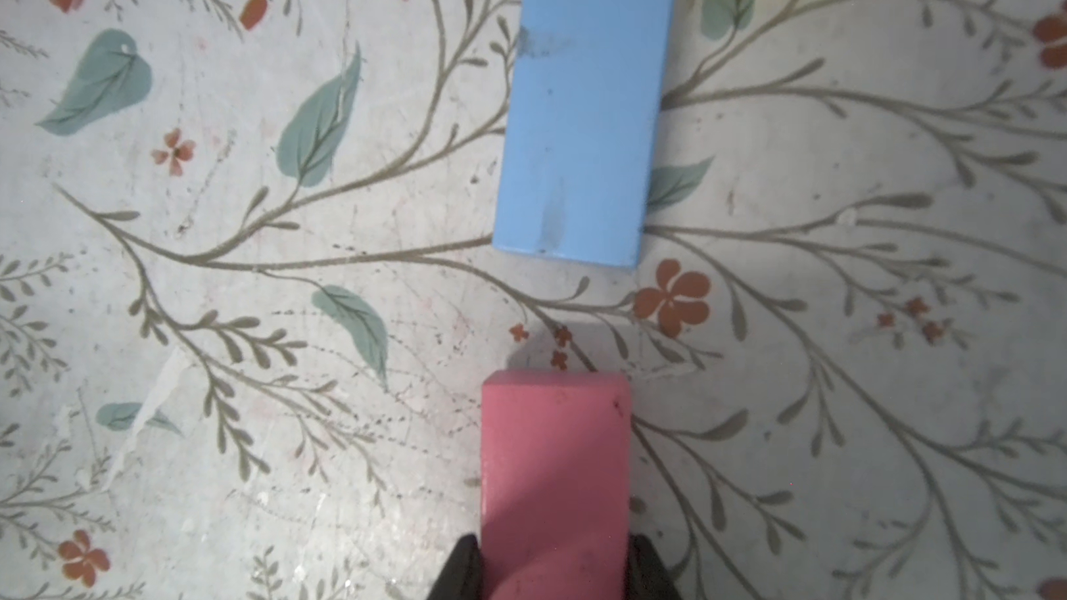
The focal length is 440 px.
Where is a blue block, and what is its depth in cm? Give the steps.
Pixel: (582, 94)
Edges: (513, 78), (660, 96)
Apparent size = sqrt((660 - 513)^2 + (96 - 78)^2) = 148 px
True size ≈ 2.8 cm
Distance = focal length * true size / apparent size = 440 * 2.8 / 148 = 8.3 cm
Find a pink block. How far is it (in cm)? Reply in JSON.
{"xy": [556, 456], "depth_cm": 8.5}
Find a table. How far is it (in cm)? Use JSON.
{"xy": [221, 331], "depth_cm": 11.0}
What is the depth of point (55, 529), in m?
0.117
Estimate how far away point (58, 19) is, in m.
0.113
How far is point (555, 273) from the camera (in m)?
0.099
